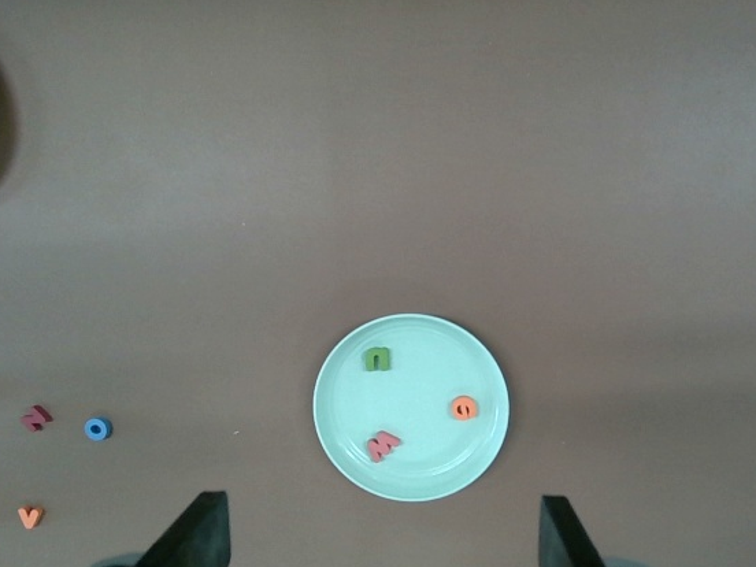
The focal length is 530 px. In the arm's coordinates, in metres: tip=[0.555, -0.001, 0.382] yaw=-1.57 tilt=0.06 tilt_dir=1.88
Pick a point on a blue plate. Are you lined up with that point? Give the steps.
Blue plate: pixel (440, 363)
Going straight down, the gripper lands at: (430, 324)
Gap right in the picture ≈ 0.010 m
Gap up in the picture ≈ -0.043 m
Picture right, in the arm's axes = (cos(yaw), sin(yaw)) = (cos(-1.57), sin(-1.57)) = (0.001, -1.000)
Picture up, in the arm's axes = (-sin(yaw), cos(yaw)) = (1.000, 0.001)
Move = gap right × picture right + gap up × picture up = 0.010 × (0.001, -1.000) + (-0.043) × (1.000, 0.001) = (-0.043, -0.010) m
New position = tip + move = (0.555, -0.001) + (-0.043, -0.010) = (0.512, -0.011) m
Distance to move = √((-0.043)² + (-0.010)²) = 0.044 m
Lined up (within 0.02 m)? 0.044 ≥ 0.02, so no
